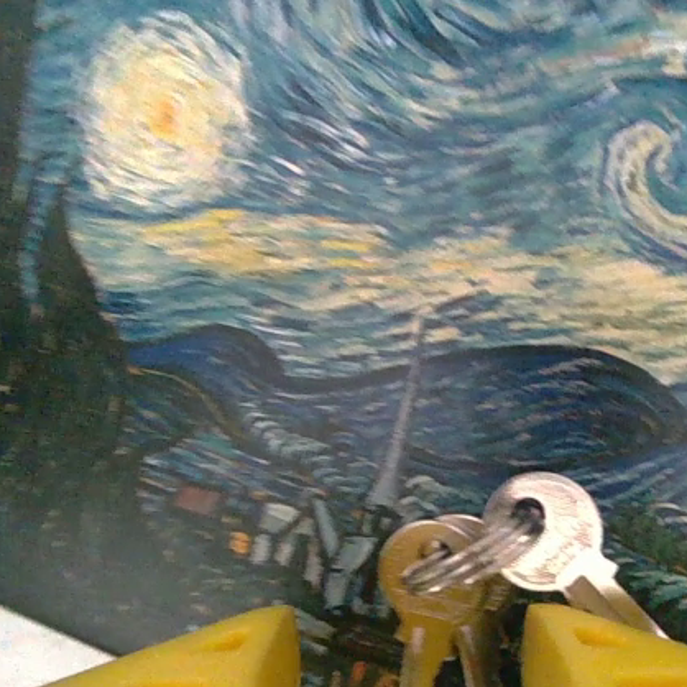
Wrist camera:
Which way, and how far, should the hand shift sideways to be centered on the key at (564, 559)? right: 22 mm
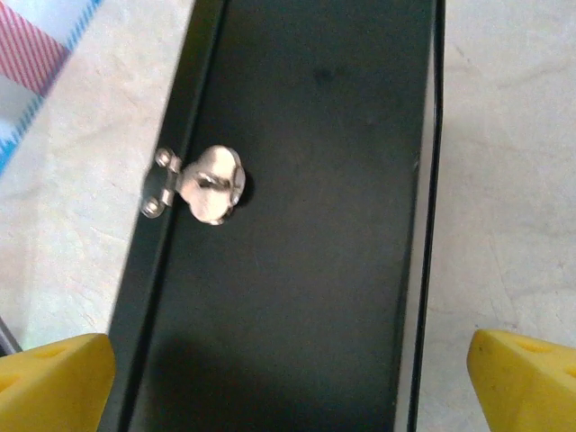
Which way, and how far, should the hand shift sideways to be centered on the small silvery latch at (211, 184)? left: 23 mm
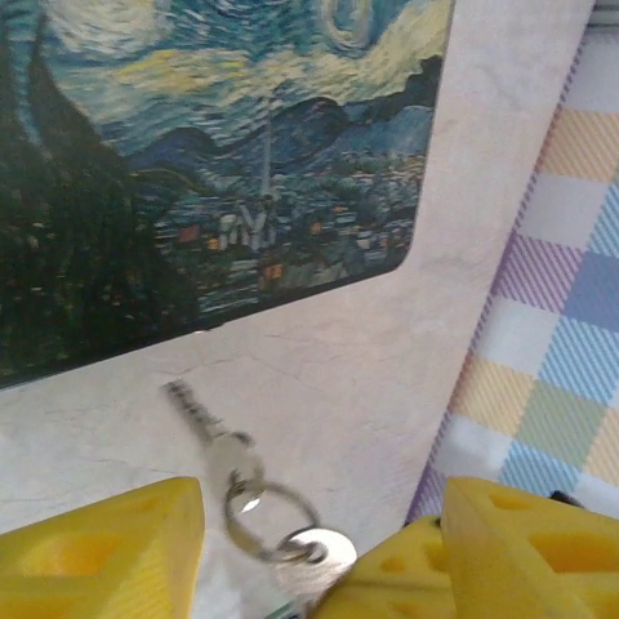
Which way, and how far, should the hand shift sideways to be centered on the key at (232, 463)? left: 57 mm
